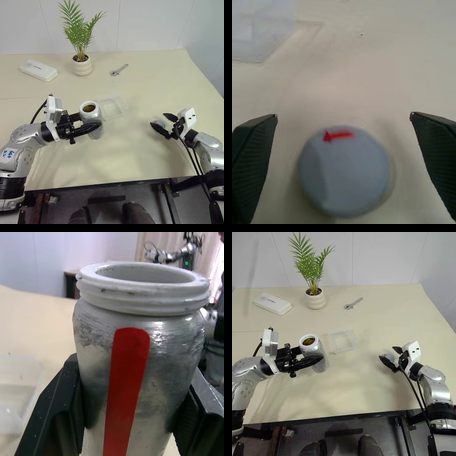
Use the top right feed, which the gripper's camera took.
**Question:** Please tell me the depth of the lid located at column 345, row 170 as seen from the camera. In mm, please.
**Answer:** 99 millimetres

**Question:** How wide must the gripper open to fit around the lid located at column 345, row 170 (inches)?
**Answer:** 2.0 inches

